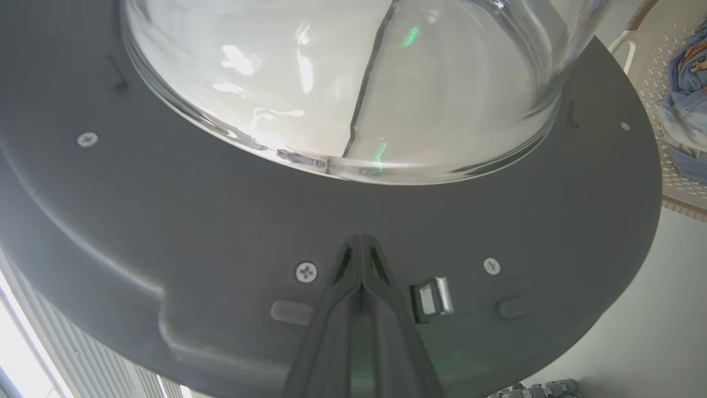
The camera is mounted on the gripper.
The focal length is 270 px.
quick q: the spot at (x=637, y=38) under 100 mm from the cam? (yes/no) no
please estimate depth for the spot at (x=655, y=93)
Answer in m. 0.300 m
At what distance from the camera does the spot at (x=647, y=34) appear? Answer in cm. 28.4 cm
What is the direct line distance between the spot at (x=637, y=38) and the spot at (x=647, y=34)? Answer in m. 0.009 m
